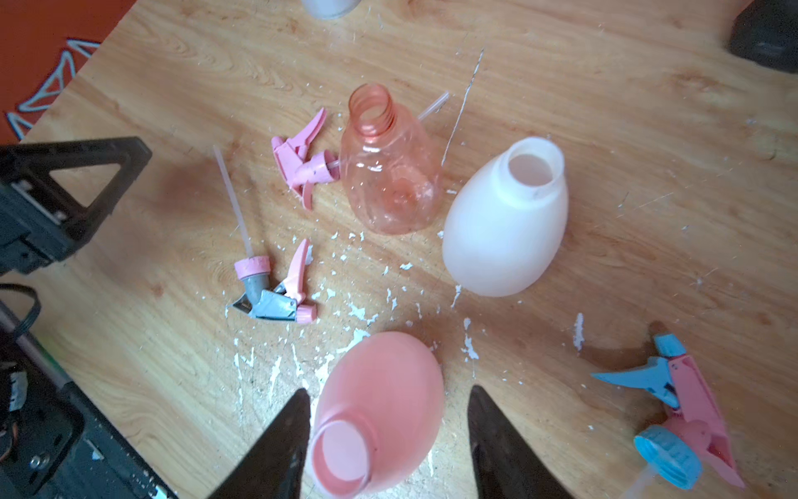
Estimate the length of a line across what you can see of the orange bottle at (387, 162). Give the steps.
Physical size ≈ 12.0 cm
Edge pixels: (361, 86), (411, 231)
Size in pixels = √((411 - 361)² + (231 - 86)²) = 153 px
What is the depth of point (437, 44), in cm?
33.4
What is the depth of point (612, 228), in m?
0.252
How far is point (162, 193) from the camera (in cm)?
33.9
